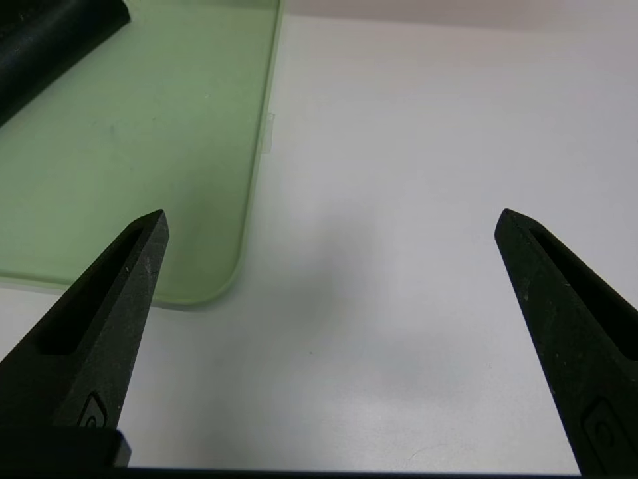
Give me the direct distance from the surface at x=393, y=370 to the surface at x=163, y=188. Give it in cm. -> distance from the surface at x=393, y=370 to the surface at x=163, y=188 is roughly 18.8 cm
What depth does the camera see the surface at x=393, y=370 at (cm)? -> The estimated depth of the surface at x=393, y=370 from the camera is 25.8 cm.
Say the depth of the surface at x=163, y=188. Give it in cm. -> Measured from the camera, the surface at x=163, y=188 is 28.5 cm away.
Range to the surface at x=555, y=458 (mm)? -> The surface at x=555, y=458 has a depth from the camera of 246 mm.
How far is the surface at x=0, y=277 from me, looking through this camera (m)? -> The surface at x=0, y=277 appears at a camera distance of 0.267 m.
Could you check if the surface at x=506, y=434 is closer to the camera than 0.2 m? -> No.
